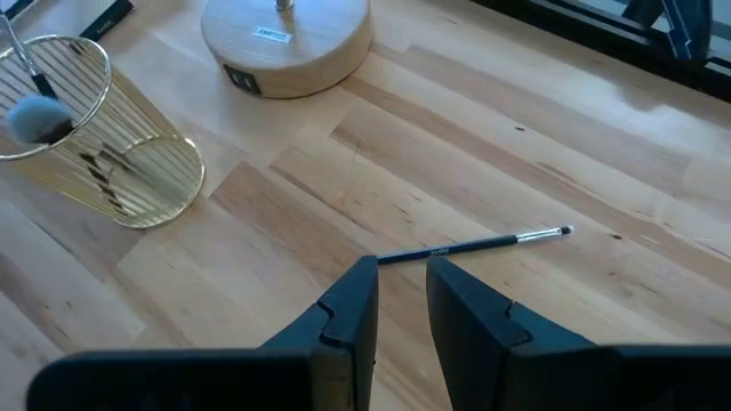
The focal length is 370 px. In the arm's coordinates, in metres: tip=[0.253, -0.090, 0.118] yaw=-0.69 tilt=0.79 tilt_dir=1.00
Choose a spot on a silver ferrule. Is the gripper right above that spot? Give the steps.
Silver ferrule: pixel (527, 238)
Where the gripper would land: (417, 323)
Gap right in the picture ≈ 0.076 m
Gap up in the picture ≈ 0.055 m
Picture right, in the arm's axes = (cos(yaw), sin(yaw)) = (cos(-0.69), sin(-0.69)) = (0.771, -0.637)
Picture up, in the arm's axes = (-sin(yaw), cos(yaw)) = (0.637, 0.771)
Move = gap right × picture right + gap up × picture up = 0.076 × (0.771, -0.637) + 0.055 × (0.637, 0.771) = (0.094, -0.006) m
Goal = tip + move = (0.253, -0.090) + (0.094, -0.006) = (0.347, -0.096) m
Distance to move = √(0.094² + (-0.006)²) = 0.094 m
Lined up (within 0.02 m)? 0.094 ≥ 0.02, so no
